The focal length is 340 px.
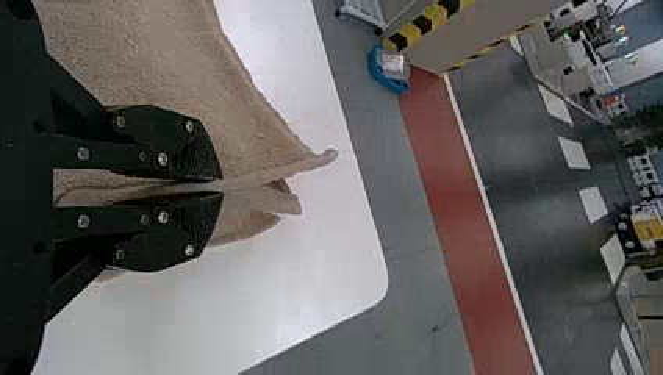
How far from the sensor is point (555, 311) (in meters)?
3.131

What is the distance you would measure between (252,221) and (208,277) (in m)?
0.061

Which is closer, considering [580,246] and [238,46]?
[238,46]

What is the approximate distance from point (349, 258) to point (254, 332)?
0.479 ft

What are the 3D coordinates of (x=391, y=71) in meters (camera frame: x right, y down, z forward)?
(0.343, -0.717, 2.112)

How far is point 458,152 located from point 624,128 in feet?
39.021

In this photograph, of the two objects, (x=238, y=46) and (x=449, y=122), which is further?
(x=449, y=122)

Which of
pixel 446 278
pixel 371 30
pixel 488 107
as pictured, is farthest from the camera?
pixel 488 107

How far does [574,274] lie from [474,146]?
2322mm

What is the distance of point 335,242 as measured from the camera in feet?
1.325

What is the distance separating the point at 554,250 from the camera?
3.638 meters

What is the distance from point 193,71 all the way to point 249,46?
11.6 cm

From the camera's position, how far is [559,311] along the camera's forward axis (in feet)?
10.416

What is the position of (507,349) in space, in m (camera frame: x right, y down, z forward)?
(1.156, 1.106, 2.280)

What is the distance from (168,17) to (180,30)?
0.015 meters

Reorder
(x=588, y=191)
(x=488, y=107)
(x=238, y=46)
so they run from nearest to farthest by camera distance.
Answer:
1. (x=238, y=46)
2. (x=488, y=107)
3. (x=588, y=191)

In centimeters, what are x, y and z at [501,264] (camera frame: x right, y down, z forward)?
(127.3, 61.1, 261.5)

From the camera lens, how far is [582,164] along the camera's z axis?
254.49 inches

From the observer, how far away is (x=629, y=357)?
14.398 feet

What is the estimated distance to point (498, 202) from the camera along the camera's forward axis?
116.07 inches

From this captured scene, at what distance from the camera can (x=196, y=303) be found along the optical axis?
27.8 centimetres

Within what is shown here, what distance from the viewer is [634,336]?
4.871m

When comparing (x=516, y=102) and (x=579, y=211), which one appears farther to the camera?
(x=579, y=211)
